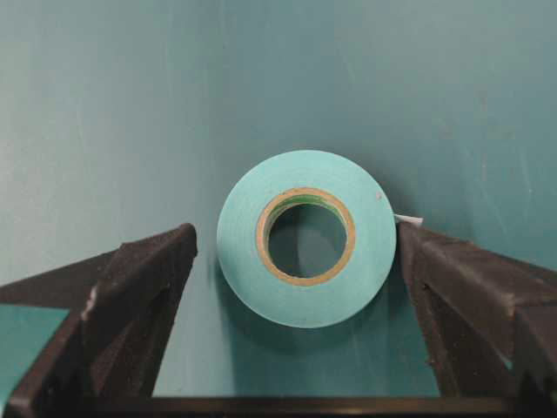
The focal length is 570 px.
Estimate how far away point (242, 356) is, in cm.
17.3
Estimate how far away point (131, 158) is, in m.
0.192
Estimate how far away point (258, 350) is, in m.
0.173
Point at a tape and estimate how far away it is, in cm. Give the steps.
Location: (297, 178)
Opposite edges: (306, 151), (306, 326)
Size in the image = 326 − 151 = 175 px
Real size ≈ 5.3 cm
Distance = focal length × real size / size in the image = 570 × 5.3 / 175 = 17.3 cm
